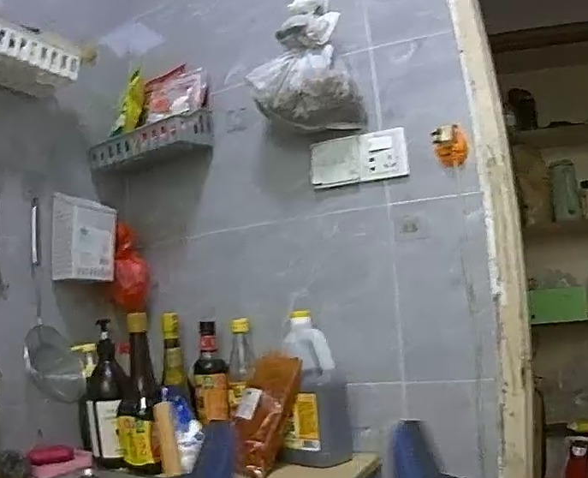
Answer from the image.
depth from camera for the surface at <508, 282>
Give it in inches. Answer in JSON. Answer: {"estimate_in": 31.1}
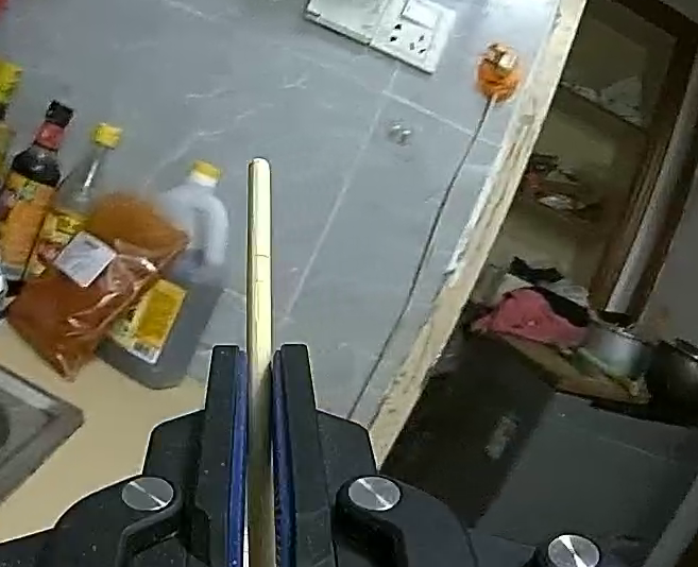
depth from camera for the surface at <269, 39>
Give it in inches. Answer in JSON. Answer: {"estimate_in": 29.4}
